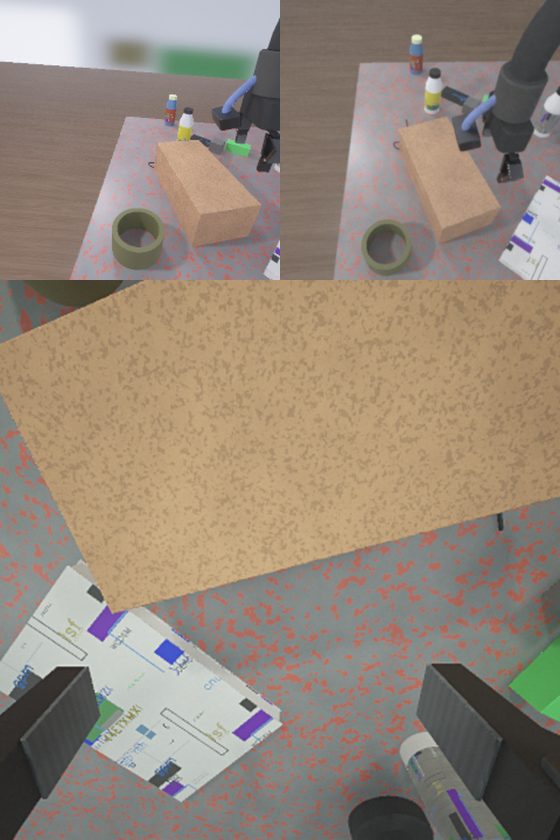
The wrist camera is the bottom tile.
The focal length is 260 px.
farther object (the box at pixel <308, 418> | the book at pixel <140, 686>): The book.
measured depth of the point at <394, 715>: 0.282 m.
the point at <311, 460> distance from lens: 0.115 m.
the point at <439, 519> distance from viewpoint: 0.128 m.
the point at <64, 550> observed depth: 0.203 m.
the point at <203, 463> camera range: 0.112 m.
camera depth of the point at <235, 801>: 0.313 m.
